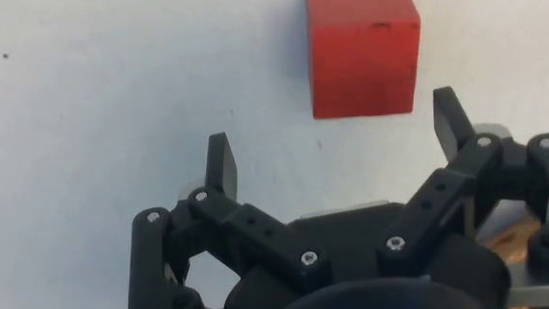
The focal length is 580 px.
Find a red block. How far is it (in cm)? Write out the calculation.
Position in the image: (362, 46)
Edges: (309, 51), (419, 45)
Size in pixels = sqrt((419 - 309)**2 + (51 - 45)**2) = 110 px
Physical size ~ 4.8 cm
Depth = focal length * physical size / size in pixels = 580 * 4.8 / 110 = 25.3 cm
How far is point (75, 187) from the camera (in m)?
0.39
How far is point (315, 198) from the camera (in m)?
0.39
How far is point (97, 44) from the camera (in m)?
0.32
